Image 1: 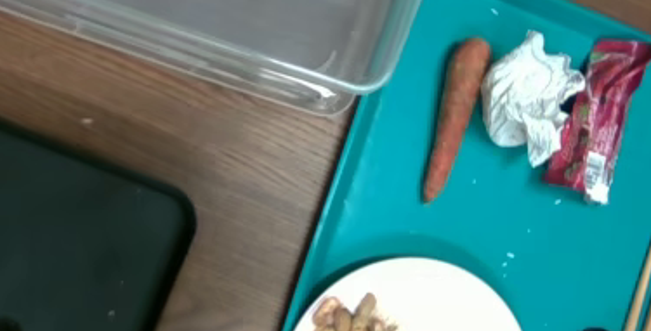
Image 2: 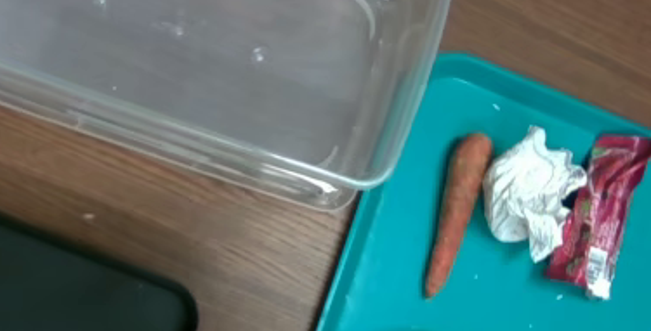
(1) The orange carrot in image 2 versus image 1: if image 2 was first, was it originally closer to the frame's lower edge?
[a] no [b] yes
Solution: b
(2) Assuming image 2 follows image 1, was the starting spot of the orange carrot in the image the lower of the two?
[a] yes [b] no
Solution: b
